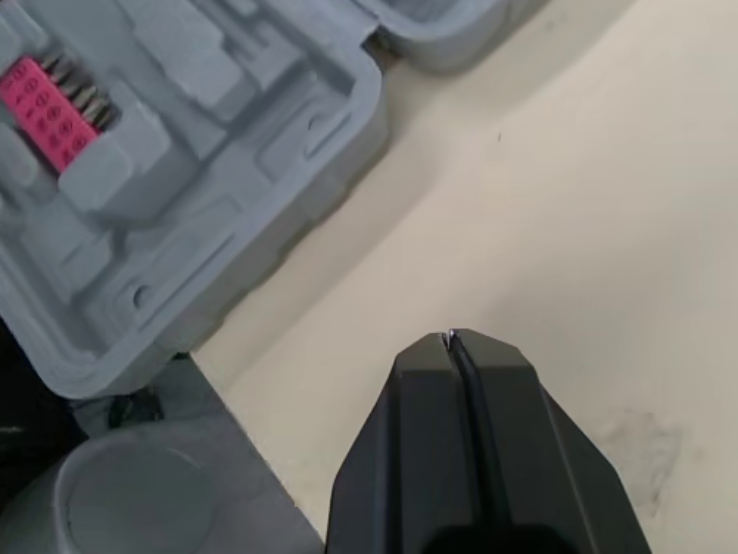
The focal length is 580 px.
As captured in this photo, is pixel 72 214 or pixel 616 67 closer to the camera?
pixel 616 67

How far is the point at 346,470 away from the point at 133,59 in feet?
0.540

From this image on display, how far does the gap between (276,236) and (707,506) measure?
4.59 inches

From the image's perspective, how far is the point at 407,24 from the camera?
151 mm

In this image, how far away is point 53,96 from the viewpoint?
0.180 metres

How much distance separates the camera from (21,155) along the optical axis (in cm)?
18.0

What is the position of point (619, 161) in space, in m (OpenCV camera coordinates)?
(0.063, -0.029, 0.144)

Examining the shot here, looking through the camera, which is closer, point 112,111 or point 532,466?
point 532,466

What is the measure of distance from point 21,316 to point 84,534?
9.9 cm

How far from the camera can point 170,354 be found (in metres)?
0.153

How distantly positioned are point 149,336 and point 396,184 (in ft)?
0.245

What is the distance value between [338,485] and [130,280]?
0.121 meters

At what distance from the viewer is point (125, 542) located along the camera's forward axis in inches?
8.55

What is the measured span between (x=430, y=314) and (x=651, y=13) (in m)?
0.099

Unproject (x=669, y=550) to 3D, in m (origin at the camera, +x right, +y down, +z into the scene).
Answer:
(0.064, 0.058, 0.118)

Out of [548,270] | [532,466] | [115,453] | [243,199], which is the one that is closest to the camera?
[532,466]

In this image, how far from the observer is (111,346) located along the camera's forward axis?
0.159 m

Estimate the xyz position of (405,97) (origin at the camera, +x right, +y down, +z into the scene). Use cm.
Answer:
(1.1, -5.0, 16.4)

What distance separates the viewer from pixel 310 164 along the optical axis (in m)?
0.143

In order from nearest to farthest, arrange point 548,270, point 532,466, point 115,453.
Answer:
1. point 532,466
2. point 548,270
3. point 115,453

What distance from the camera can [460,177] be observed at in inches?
6.08

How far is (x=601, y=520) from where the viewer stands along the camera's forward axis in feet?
0.191

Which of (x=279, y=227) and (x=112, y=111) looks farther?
(x=112, y=111)
